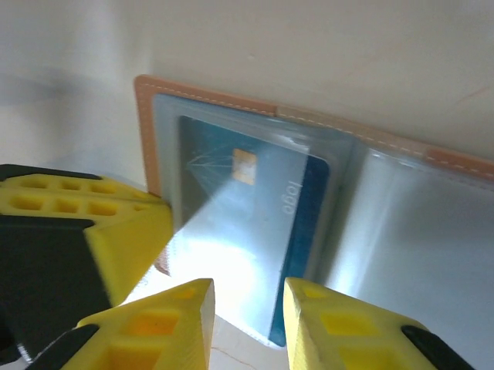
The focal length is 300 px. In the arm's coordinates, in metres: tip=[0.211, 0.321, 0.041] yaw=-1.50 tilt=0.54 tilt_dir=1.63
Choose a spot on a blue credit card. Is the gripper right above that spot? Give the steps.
Blue credit card: at (248, 216)
Going straight down, the gripper lands at: (273, 262)
Error right in the picture ≈ -0.010 m
Error up in the picture ≈ 0.016 m
Picture right, in the arm's axes = (cos(yaw), sin(yaw)) = (cos(-1.50), sin(-1.50)) = (0.071, -0.997)
Picture up, in the arm's axes = (-sin(yaw), cos(yaw)) = (0.997, 0.071)
Move = error right * picture right + error up * picture up = -0.010 * (0.071, -0.997) + 0.016 * (0.997, 0.071) = (0.015, 0.011) m
Goal = tip + move = (0.211, 0.321) + (0.015, 0.011) = (0.226, 0.332) m
Distance to move = sqrt(0.015^2 + 0.011^2) = 0.019 m
Lined up (within 0.02 m)? 0.019 < 0.02, so yes
